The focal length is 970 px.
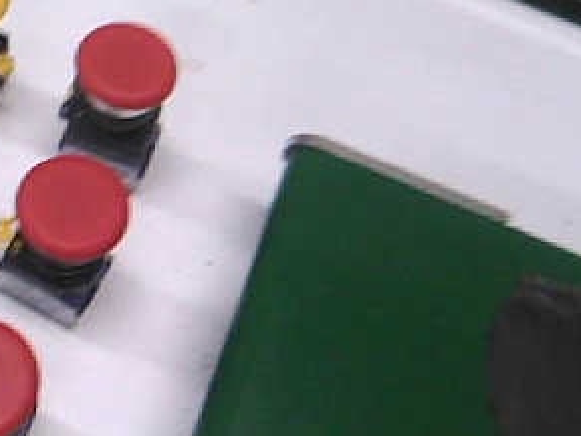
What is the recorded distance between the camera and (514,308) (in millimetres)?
107

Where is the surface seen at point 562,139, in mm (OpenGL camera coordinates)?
(126, 38, -475)

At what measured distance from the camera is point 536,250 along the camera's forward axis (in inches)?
14.19

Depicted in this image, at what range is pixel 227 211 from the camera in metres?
0.409

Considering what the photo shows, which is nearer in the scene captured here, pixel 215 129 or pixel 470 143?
pixel 215 129

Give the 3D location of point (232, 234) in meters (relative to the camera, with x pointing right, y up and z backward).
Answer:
(-0.024, -0.007, -0.405)

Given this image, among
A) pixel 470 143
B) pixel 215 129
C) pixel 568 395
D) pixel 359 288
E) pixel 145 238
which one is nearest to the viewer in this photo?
pixel 568 395

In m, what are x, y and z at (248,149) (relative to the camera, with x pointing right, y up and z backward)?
(-0.018, 0.030, -0.425)

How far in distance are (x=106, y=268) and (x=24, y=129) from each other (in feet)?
0.278

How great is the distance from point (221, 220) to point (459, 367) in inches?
4.71

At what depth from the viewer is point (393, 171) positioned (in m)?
0.358

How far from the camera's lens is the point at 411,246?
0.347m

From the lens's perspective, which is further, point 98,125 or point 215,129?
point 215,129

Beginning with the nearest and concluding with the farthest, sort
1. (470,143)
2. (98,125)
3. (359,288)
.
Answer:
(359,288) < (98,125) < (470,143)

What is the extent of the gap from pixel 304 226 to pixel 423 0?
0.199m

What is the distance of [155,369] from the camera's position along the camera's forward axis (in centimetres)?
37.2

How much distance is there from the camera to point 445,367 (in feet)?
1.088

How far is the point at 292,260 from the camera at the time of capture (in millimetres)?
332

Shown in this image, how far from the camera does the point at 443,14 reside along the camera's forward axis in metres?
0.491

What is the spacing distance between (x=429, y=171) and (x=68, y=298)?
17.9 centimetres

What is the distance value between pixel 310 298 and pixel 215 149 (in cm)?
11.5

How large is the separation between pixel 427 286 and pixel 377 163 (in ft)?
0.155

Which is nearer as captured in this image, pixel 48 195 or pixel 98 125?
pixel 48 195
